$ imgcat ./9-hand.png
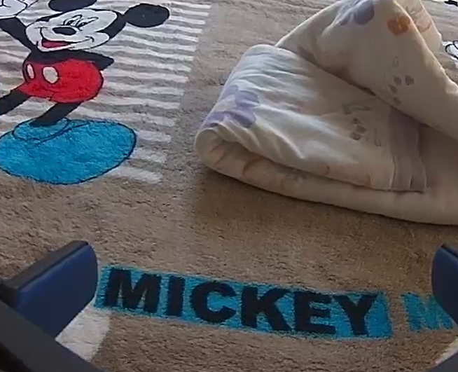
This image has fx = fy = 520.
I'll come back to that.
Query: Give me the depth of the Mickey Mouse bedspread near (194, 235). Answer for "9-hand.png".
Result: 13.6 inches.
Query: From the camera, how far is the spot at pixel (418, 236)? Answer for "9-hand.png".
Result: 14.3 inches.
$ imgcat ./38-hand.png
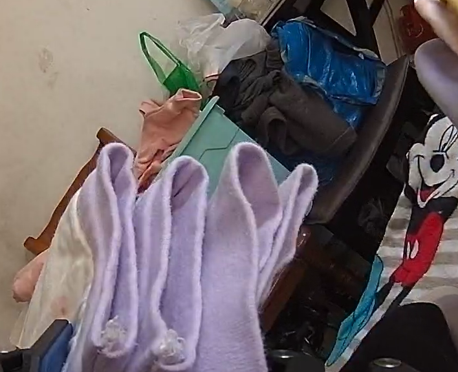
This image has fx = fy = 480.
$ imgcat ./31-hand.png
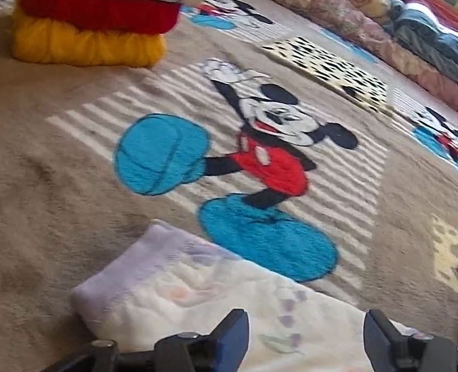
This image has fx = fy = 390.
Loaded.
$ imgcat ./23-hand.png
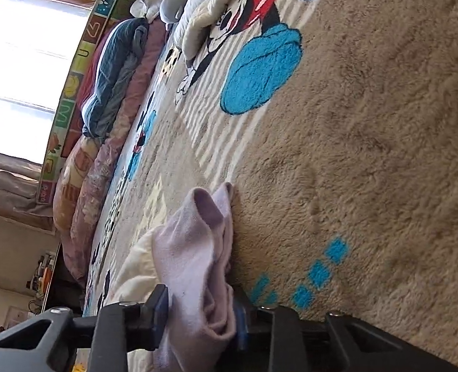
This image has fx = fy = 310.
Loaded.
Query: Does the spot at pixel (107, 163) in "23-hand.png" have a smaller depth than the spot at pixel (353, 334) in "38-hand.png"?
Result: Nope.
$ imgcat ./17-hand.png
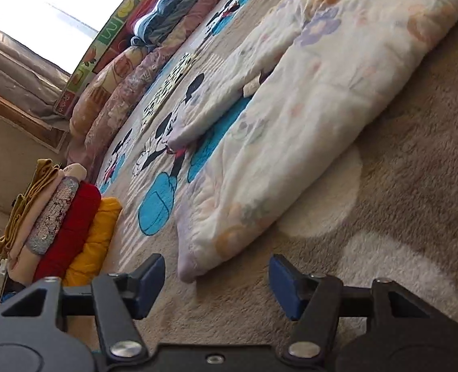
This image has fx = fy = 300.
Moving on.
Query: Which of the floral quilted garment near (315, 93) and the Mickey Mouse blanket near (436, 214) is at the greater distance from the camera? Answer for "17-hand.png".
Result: The floral quilted garment.
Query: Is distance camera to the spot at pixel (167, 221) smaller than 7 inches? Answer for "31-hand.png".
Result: Nope.
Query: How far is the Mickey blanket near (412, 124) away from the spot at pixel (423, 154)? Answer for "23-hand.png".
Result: 0.5 inches.
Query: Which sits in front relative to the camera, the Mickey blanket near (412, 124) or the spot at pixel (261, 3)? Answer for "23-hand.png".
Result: The Mickey blanket near (412, 124).
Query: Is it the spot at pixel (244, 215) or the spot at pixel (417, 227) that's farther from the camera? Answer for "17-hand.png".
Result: The spot at pixel (244, 215).
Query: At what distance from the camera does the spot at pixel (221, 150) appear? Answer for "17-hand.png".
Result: 9.7 inches.
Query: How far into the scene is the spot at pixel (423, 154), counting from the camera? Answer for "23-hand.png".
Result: 3.4 inches.
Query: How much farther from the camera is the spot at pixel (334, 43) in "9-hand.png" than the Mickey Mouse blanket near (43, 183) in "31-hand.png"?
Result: 5.8 inches.
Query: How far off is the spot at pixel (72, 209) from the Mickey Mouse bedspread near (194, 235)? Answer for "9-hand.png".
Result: 3.4 inches.
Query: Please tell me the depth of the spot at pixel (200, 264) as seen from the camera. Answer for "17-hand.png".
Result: 7.7 inches.
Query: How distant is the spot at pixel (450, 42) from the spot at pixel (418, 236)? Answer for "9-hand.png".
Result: 15.2 inches.
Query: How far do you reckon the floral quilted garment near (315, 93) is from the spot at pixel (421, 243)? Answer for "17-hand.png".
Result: 4.6 inches.
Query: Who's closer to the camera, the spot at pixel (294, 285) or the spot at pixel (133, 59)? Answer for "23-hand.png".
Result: The spot at pixel (294, 285).
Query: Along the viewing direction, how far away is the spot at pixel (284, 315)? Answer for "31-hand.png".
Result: 8.8 inches.
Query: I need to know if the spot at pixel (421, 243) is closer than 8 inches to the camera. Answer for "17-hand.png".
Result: Yep.
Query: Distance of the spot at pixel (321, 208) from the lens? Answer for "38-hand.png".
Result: 39.4 inches.
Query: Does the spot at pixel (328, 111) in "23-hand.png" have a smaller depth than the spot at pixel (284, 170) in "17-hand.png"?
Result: Yep.
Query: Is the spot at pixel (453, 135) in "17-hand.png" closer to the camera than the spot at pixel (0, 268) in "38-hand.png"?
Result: Yep.
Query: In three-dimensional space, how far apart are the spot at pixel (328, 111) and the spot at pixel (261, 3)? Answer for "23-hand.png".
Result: 8.1 inches.
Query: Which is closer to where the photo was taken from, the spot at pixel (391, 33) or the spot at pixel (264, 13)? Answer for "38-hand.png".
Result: The spot at pixel (264, 13).
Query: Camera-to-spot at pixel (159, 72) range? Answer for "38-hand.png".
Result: 47.5 inches.
